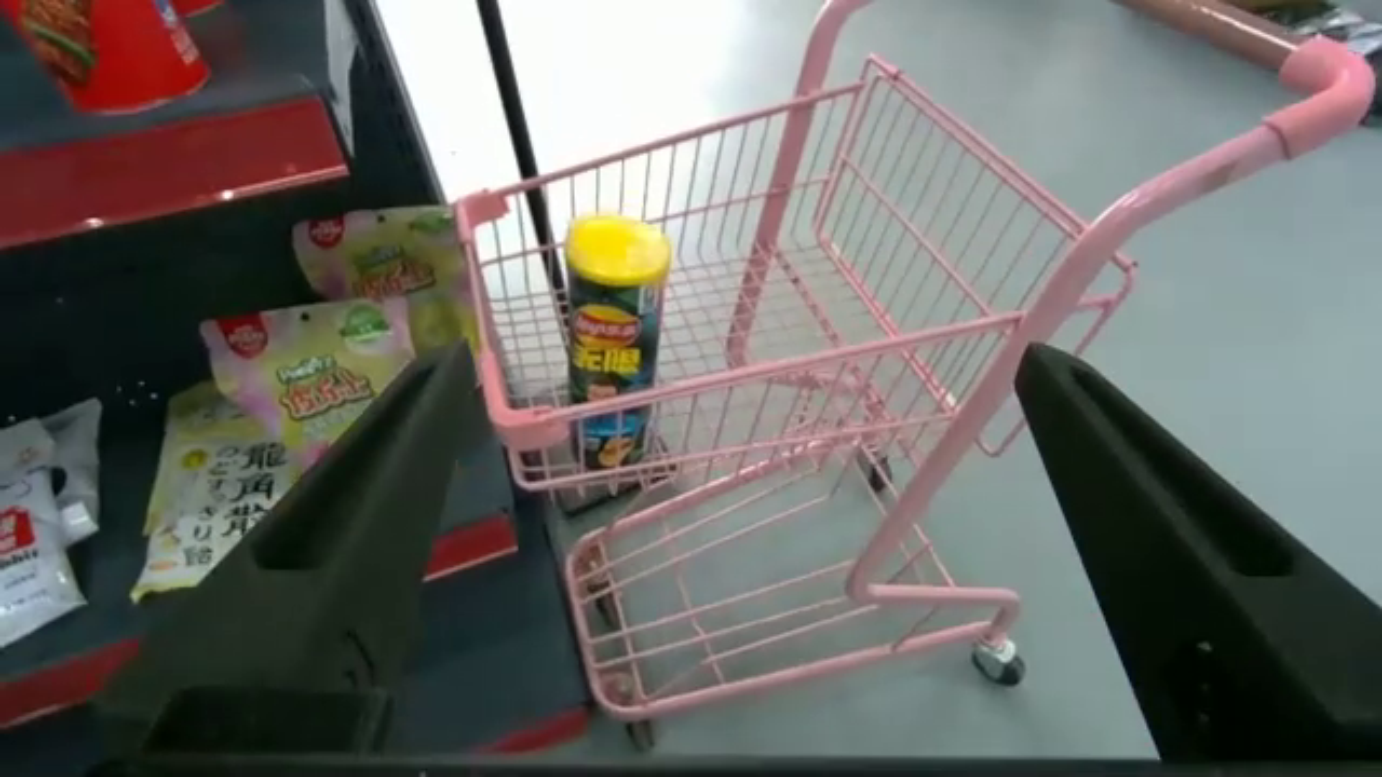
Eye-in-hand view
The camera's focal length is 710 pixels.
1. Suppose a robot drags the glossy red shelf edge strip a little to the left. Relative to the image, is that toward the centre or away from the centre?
away from the centre
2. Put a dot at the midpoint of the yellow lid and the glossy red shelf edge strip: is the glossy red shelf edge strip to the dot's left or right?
left
